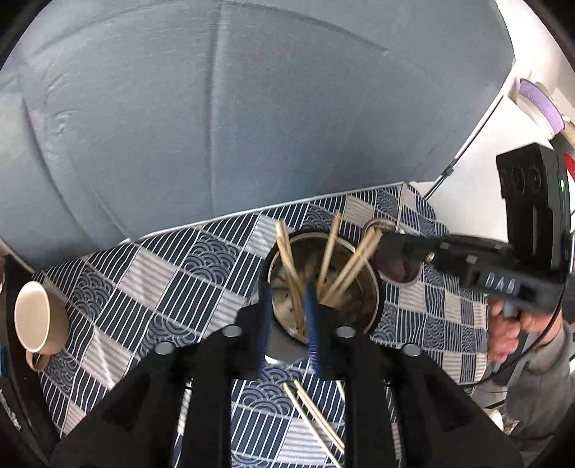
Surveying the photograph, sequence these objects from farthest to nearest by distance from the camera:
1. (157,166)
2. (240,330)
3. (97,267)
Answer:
(97,267) → (157,166) → (240,330)

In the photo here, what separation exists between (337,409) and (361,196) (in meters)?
0.44

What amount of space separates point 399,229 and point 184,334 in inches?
17.25

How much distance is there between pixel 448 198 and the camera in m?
0.70

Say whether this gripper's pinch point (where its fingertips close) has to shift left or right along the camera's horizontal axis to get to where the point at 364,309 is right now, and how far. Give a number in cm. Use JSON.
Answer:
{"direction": "right", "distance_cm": 7.2}

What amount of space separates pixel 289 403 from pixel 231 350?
0.25 meters

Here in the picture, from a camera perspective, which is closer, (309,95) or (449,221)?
(309,95)

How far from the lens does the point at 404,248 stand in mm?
143

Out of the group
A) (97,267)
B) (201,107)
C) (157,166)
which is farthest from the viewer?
(97,267)

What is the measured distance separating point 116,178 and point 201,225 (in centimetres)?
17.3

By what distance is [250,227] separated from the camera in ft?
1.24

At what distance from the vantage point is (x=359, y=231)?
1.453 ft

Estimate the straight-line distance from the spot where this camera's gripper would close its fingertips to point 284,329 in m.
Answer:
0.04

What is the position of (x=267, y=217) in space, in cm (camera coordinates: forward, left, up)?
(39.7, 3.4, 3.2)

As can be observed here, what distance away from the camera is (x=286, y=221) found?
0.40m

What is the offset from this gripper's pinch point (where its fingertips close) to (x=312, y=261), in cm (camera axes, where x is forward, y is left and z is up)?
(7.5, -2.4, 1.0)

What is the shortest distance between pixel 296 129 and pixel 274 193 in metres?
0.14

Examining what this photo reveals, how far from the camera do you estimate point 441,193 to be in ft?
2.39

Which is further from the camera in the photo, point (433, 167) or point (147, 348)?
point (433, 167)

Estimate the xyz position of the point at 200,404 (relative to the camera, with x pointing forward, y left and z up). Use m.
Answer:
(0.045, 0.024, -0.047)

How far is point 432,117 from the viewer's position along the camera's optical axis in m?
0.35

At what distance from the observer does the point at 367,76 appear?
22.2cm

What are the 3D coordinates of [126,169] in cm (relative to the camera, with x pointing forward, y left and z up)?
(19.8, 18.3, 7.4)

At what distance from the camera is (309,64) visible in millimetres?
187

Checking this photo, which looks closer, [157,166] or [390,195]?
[157,166]

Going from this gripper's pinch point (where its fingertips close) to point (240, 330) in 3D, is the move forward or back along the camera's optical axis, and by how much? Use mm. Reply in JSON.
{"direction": "back", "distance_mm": 49}

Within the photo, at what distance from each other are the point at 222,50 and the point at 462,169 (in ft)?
2.85
